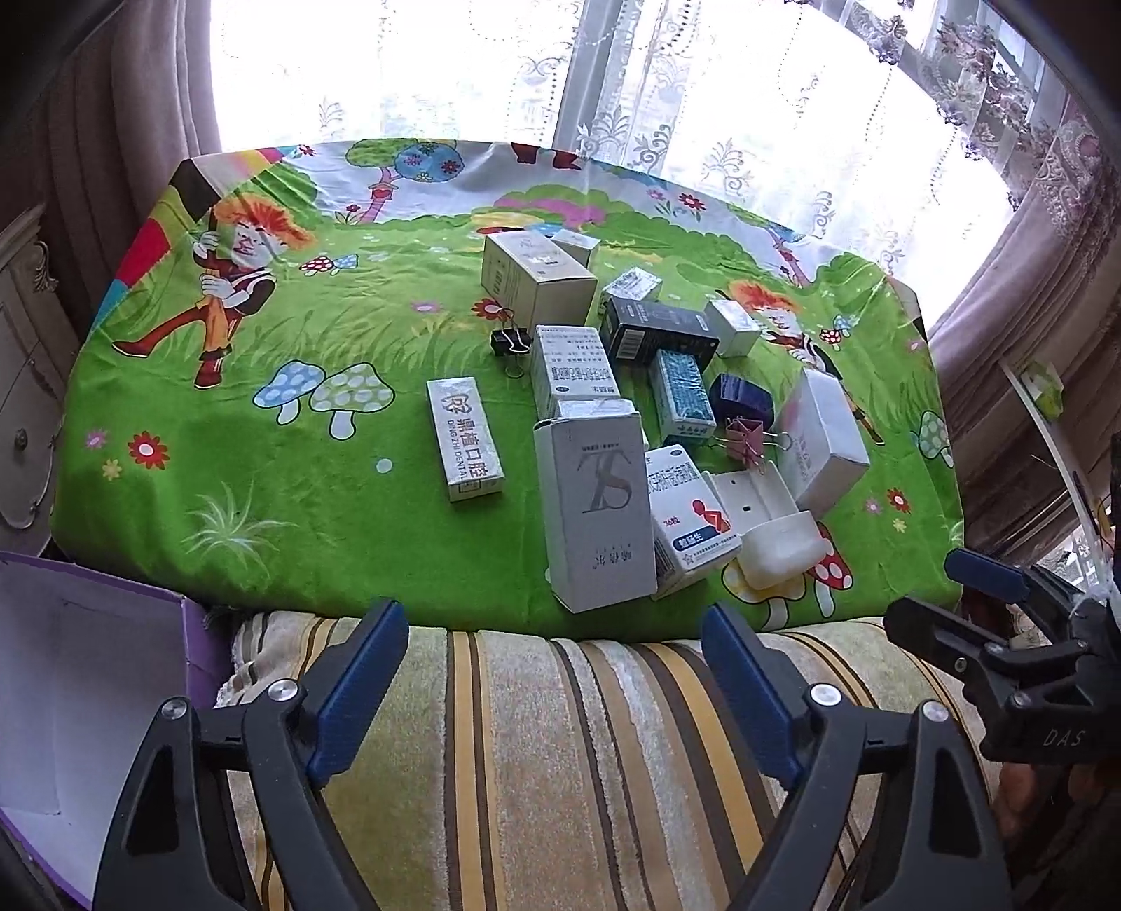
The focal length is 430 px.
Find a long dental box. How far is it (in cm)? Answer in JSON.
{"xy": [466, 439], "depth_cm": 23.5}
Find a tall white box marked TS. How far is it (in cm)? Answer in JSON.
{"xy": [603, 505], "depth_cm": 18.2}
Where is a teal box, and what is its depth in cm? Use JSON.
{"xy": [684, 393], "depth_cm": 27.3}
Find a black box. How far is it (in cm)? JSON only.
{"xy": [659, 333], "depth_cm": 29.4}
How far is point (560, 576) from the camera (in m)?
0.19
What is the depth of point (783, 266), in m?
0.52
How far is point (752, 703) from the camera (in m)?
0.08
